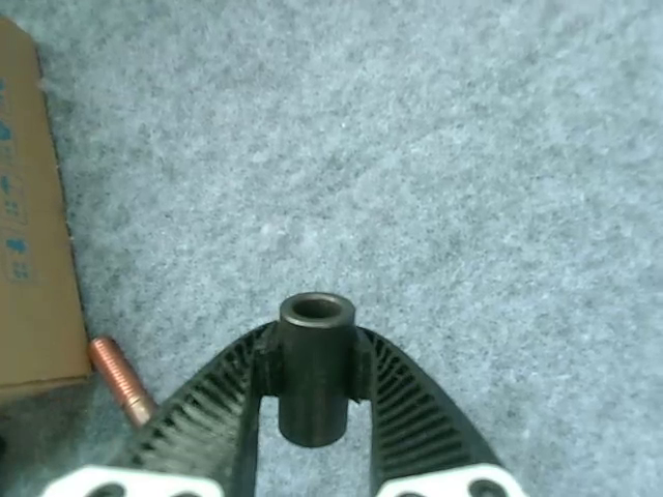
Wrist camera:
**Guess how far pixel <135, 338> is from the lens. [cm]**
about 17.6 cm

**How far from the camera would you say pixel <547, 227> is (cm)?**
about 15.4 cm

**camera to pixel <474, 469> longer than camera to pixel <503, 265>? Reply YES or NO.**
NO

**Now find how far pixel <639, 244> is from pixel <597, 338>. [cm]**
about 3.3 cm

